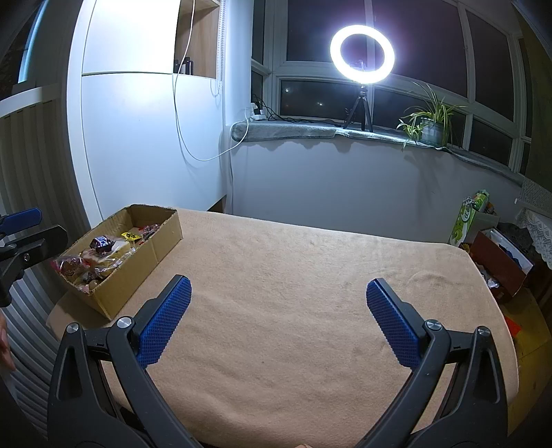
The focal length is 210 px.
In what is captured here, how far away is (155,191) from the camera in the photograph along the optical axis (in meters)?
0.530

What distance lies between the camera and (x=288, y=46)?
116.9 centimetres

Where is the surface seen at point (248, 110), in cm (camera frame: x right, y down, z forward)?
(-14.7, -57.5, 102.5)

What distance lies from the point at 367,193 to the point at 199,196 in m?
0.657

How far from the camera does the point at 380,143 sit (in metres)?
0.705

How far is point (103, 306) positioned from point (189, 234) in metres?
0.254

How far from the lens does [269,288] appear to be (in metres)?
0.314

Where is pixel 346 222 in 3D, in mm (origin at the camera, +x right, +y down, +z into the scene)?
(296, 17, 874)

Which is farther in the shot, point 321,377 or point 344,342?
point 344,342

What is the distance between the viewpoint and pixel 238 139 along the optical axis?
824 mm

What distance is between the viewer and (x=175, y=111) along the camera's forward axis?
20.92 inches

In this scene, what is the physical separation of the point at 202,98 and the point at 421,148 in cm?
84.7

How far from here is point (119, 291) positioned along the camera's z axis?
240 mm

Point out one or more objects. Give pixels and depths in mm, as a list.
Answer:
- potted plant [431,123]: 597 mm
- white cabinet wall [137,138]: 420 mm
- tan cloth [310,276]: 339 mm
- tripod [363,96]: 711 mm
- shallow cardboard box [166,234]: 361 mm

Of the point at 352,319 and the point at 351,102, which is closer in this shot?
the point at 352,319

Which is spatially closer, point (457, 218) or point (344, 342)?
point (344, 342)

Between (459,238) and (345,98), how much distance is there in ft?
3.861

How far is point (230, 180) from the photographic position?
929 millimetres
